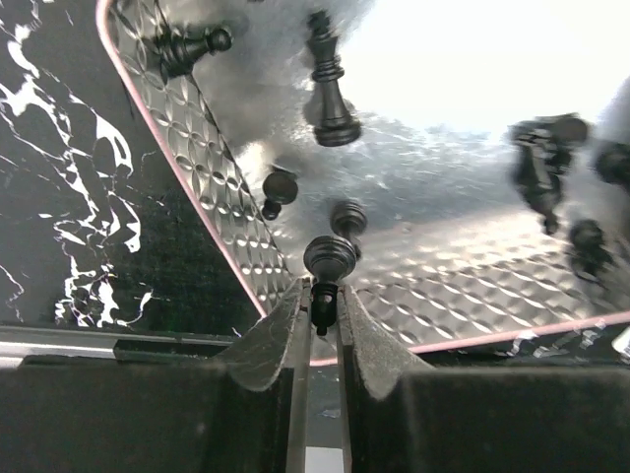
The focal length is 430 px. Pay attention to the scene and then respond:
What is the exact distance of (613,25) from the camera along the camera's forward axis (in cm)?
14.6

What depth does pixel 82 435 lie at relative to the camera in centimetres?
3.1

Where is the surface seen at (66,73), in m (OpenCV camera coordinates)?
(-0.100, -0.066, 0.175)

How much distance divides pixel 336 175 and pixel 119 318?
0.18m

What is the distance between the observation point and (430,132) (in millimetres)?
177

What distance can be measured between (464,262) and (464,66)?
102mm

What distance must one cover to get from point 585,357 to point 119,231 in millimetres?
299

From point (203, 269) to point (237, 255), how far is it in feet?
0.24

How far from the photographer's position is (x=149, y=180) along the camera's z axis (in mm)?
206

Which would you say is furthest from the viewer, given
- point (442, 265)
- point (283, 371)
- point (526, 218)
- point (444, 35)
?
point (442, 265)

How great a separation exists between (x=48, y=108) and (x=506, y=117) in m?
0.19

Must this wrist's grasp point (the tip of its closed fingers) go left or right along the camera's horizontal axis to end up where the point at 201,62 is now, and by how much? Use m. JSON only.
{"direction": "left", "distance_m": 0.046}

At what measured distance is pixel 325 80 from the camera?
153mm

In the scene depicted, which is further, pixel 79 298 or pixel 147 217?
pixel 79 298

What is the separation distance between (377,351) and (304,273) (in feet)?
0.49

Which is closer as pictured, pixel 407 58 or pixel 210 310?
pixel 407 58

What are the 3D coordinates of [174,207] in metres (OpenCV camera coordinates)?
(-0.070, -0.014, 0.215)

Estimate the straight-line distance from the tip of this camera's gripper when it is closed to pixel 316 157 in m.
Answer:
0.07

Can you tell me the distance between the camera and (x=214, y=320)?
271mm

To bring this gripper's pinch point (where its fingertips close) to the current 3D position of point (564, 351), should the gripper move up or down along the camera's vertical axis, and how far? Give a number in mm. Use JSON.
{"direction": "down", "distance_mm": 57}

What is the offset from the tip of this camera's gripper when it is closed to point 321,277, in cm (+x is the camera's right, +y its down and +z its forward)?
(-0.1, -0.4, 0.7)

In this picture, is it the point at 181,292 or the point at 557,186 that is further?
the point at 181,292

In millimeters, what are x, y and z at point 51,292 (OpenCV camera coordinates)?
(-159, 34, 261)

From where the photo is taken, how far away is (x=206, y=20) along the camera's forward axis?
0.506ft

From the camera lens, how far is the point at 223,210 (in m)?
0.17

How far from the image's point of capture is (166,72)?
149mm

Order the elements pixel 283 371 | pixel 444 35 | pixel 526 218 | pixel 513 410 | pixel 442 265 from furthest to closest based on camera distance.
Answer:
pixel 442 265 → pixel 526 218 → pixel 444 35 → pixel 283 371 → pixel 513 410
